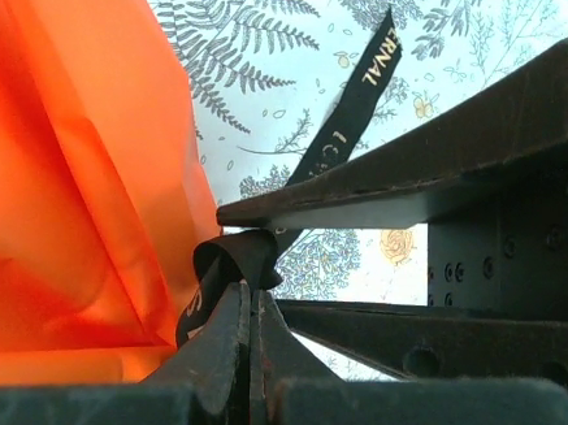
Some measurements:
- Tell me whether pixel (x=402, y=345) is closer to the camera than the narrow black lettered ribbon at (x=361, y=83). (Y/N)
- Y
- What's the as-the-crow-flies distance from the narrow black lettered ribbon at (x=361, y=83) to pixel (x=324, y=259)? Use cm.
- The actual distance between the narrow black lettered ribbon at (x=361, y=83) and pixel (x=324, y=259) is close to 11 cm.
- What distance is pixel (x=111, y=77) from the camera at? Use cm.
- The z-distance from the camera to pixel (x=111, y=77) is 17 cm.
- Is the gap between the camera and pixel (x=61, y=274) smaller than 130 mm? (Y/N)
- N
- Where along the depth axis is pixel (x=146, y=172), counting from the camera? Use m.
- Looking through the camera, pixel (x=146, y=172) is about 0.17 m away.
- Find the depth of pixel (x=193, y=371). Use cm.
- In camera coordinates, pixel (x=193, y=371) has a depth of 8 cm.
